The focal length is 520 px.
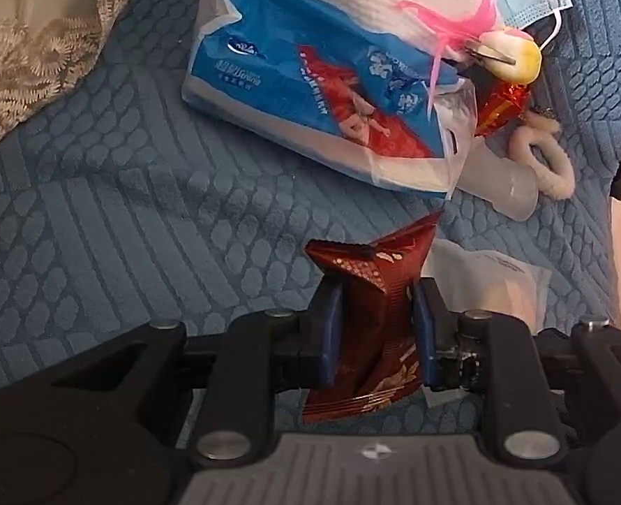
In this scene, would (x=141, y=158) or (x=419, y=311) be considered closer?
(x=419, y=311)

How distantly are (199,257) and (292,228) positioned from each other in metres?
0.045

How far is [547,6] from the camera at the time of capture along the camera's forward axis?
11.15 inches

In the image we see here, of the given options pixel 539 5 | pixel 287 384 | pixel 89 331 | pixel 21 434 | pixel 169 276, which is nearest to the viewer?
pixel 21 434

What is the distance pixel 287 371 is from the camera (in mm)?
103

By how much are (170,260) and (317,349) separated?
11.8 centimetres

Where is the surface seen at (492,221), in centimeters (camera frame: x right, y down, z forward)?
(10.6, -1.7, 29.2)

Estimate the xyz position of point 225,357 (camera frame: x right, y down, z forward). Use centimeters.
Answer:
(-1.5, 1.9, 9.0)

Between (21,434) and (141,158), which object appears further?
(141,158)

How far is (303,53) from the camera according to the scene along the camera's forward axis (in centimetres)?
22.2

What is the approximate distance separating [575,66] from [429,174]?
0.588ft

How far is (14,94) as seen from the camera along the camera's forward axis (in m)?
0.186

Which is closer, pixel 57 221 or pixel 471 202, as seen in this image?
pixel 57 221

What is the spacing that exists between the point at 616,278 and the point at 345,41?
0.263 m

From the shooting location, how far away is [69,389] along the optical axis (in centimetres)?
7.5

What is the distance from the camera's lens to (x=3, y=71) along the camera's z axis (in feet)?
0.566

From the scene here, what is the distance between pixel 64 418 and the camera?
68 mm

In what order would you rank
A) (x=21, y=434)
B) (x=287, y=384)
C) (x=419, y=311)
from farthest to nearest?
(x=419, y=311)
(x=287, y=384)
(x=21, y=434)

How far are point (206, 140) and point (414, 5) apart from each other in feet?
0.403

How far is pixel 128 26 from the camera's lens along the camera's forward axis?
0.782 feet

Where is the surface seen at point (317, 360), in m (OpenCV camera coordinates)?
(0.001, 0.021, 0.101)

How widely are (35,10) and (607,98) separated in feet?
1.220

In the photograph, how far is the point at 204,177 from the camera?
0.224 metres
